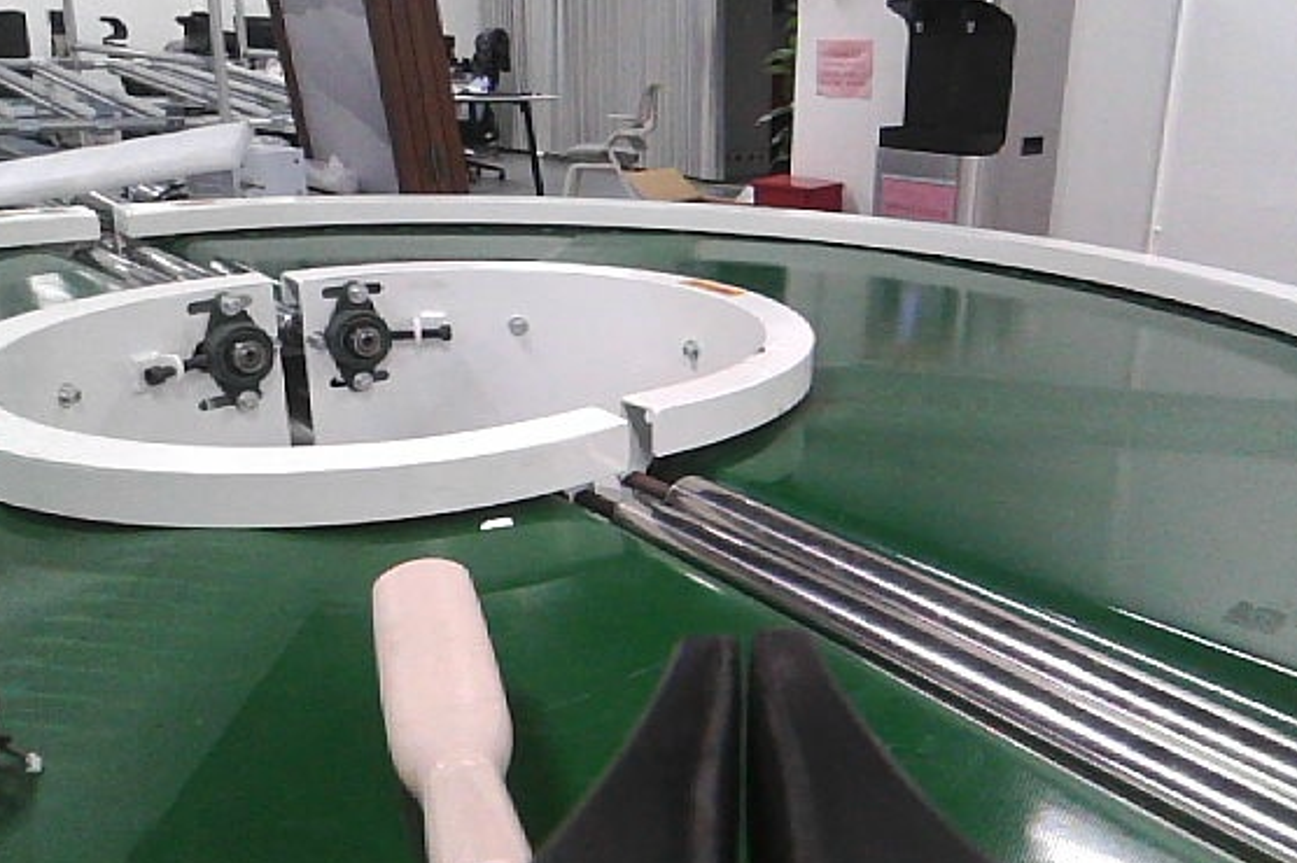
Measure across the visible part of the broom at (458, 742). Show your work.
True size ~ 3.5 cm
Endpoints: (392, 758), (511, 731)
Size in the image = sqrt((511 - 392)**2 + (758 - 731)**2) = 122 px
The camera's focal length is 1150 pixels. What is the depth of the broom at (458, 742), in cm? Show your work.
Depth = focal length * true size / size in the image = 1150 * 3.5 / 122 = 33.0 cm
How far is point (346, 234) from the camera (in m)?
1.611
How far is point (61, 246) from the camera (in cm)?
140.8
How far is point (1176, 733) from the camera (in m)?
0.465
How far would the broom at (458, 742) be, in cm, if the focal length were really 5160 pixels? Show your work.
Depth = focal length * true size / size in the image = 5160 * 3.5 / 122 = 148.0 cm
